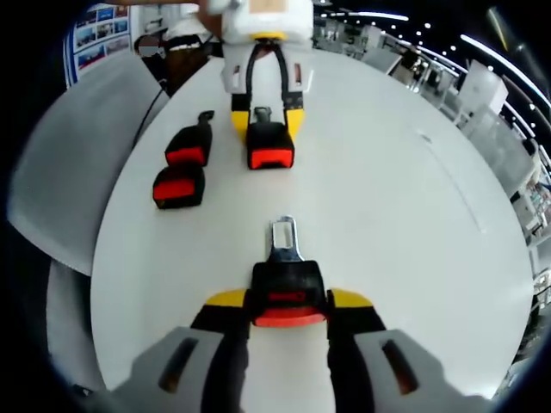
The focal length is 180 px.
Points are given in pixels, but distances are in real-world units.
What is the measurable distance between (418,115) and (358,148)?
443mm

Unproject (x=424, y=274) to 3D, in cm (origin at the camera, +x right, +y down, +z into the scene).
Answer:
(15.2, 6.8, 14.0)

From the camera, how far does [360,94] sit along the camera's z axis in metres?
0.40

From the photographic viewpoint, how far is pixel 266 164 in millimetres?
188

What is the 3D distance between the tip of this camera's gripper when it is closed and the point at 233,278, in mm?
43

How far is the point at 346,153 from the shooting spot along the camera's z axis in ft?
0.75

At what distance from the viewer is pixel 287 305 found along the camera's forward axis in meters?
0.10

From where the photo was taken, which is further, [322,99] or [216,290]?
[322,99]

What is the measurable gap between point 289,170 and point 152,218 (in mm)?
158

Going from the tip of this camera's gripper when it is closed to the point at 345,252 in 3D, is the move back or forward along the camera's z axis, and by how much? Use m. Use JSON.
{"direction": "forward", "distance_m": 0.026}

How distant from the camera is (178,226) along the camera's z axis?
15.3 centimetres

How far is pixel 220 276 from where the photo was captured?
0.13 metres

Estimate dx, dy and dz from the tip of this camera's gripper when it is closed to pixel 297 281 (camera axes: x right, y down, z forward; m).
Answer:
(0.006, -0.016, -0.015)

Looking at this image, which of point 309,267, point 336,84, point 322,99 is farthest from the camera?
point 336,84

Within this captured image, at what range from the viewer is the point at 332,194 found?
0.19 meters

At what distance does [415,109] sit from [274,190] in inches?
25.68

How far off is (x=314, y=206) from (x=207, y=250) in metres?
0.11

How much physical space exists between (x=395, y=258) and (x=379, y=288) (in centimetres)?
3.7

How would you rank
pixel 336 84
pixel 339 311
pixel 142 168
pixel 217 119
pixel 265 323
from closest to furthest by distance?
pixel 339 311, pixel 265 323, pixel 142 168, pixel 217 119, pixel 336 84

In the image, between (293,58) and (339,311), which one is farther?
(293,58)

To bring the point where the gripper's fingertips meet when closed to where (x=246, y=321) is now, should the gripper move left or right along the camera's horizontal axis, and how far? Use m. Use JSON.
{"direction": "left", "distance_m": 0.021}

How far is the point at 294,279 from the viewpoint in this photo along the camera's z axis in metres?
0.11

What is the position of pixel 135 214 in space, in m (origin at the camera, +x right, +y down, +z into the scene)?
(-0.161, 0.005, 0.154)

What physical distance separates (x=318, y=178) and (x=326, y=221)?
5.5 cm

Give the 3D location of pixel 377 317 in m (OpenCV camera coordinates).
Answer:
(0.046, 0.051, 0.068)

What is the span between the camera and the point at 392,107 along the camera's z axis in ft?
1.28
